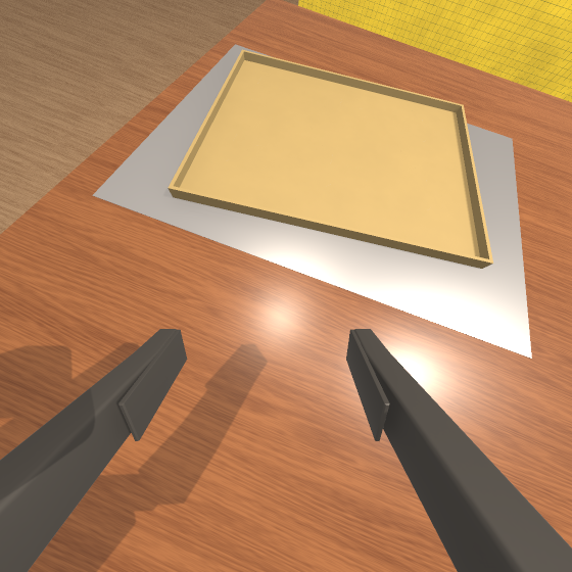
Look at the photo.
Does the gap between the lens and the point at column 356, row 135 exceed 500 millimetres? -> No
Out of the point at column 259, row 416 and the tray at column 339, row 159, which one is the farther away? -> The tray at column 339, row 159
distance from camera to the point at column 164, row 192? No need to be exact. -> 214 millimetres
Which of the point at column 491, row 65 and the point at column 314, row 228 is at the front, depth-wise? -> The point at column 314, row 228
The point at column 215, row 190 is less than 500 millimetres from camera, true? -> Yes
Measure the tray at column 339, row 159 to the point at column 314, row 228, straight line. No need to be exact. -> 103 millimetres
What distance is the point at column 369, row 76 from the camera at? No need to be exact. -> 331 millimetres
